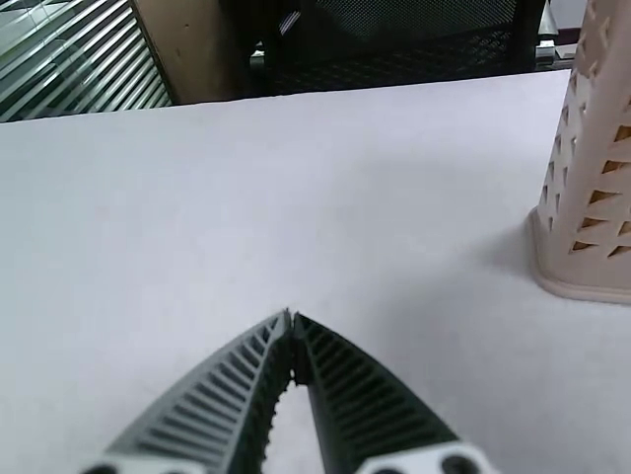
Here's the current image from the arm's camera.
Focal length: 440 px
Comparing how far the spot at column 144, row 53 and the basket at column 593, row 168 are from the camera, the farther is the spot at column 144, row 53.
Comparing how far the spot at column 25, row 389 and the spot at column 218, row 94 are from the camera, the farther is the spot at column 218, row 94.
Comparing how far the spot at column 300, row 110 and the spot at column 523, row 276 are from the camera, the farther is the spot at column 300, row 110.
